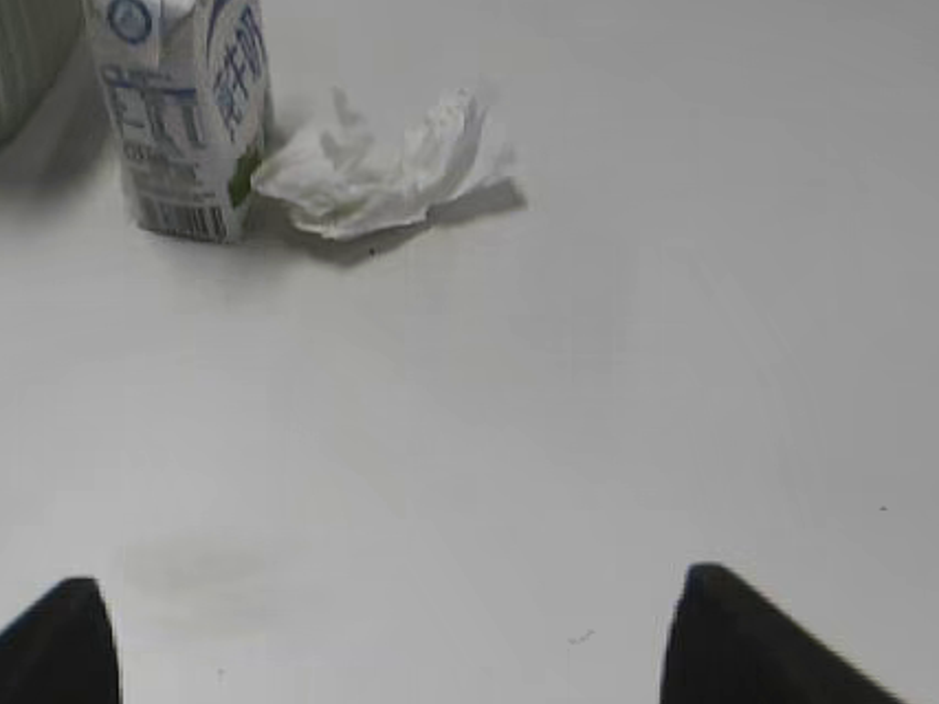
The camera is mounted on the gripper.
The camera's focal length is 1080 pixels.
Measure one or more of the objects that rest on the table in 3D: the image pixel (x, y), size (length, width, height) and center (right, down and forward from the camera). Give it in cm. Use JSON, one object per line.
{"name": "white crumpled tissue", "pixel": [335, 181], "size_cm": [9.7, 3.9, 4.0], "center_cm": [-3.2, -6.7, 40.8]}

